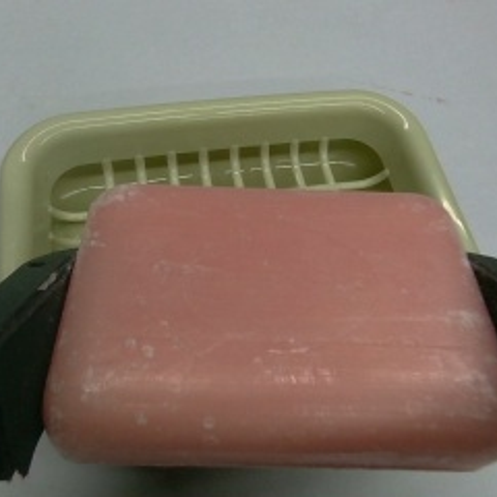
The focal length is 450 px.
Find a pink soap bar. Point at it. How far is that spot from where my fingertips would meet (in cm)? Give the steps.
Where the fingertips would meet: at (260, 278), depth ~ 11.4 cm
Pink soap bar: at (278, 336), depth ~ 6.6 cm
Forward = object depth - fingertip depth = 6.6 - 11.4 = -4.8 cm
Right of the fingertips ~ -0.1 cm
Down from the fingertips ~ 0.5 cm
Straight-line distance = sqrt(forward**2 + right**2 + down**2) = sqrt((-4.8)**2 + (-0.1)**2 + 0.5**2) = 4.8 cm
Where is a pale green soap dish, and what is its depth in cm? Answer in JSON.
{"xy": [338, 139], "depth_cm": 14.4}
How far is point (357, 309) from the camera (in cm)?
6.9
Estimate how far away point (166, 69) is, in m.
0.18
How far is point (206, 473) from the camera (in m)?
0.12
